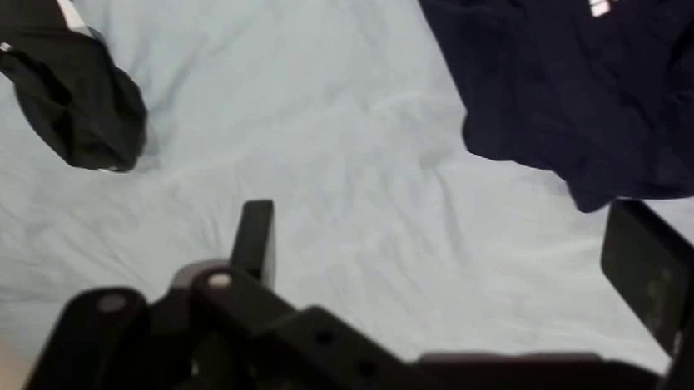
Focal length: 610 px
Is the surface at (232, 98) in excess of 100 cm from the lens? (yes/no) No
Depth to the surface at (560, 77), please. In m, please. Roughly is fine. The depth is 0.42 m.
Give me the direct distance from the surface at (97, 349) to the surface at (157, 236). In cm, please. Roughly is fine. Looks like 76 cm.
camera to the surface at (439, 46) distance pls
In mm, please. Approximately 484 mm.
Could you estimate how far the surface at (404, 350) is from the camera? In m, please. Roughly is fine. Looks like 0.84 m.
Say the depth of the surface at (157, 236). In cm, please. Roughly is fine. Its depth is about 83 cm.
